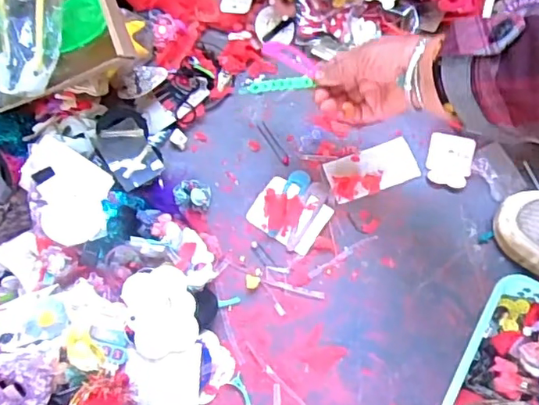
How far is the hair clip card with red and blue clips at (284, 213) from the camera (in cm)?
61.0
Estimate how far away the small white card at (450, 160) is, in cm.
63.2
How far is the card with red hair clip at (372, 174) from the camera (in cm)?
63.0
